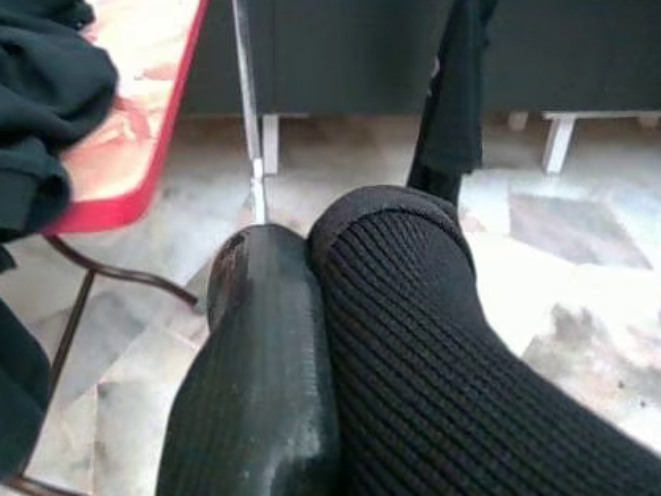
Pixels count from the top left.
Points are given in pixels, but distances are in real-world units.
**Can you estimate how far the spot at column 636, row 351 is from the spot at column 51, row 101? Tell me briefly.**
Estimated: 44.4 inches.

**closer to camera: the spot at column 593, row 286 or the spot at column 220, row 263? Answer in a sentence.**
Pretty sure it's the spot at column 220, row 263.

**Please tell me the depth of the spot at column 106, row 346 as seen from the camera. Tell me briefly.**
44.9 inches.

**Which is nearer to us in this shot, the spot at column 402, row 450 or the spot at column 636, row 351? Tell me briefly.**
Going with the spot at column 402, row 450.

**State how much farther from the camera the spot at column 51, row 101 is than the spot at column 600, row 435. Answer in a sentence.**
My estimate is 9.4 inches.

